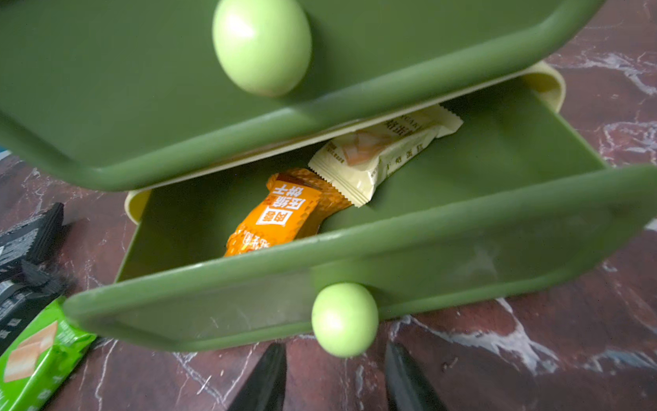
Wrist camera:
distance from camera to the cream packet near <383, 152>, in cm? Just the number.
15
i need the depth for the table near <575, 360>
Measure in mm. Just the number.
104
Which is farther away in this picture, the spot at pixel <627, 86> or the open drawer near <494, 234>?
spot at pixel <627, 86>
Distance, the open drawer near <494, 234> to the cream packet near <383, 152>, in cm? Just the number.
9
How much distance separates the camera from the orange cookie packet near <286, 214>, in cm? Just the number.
14
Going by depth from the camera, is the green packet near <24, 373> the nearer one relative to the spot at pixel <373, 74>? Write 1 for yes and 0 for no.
0
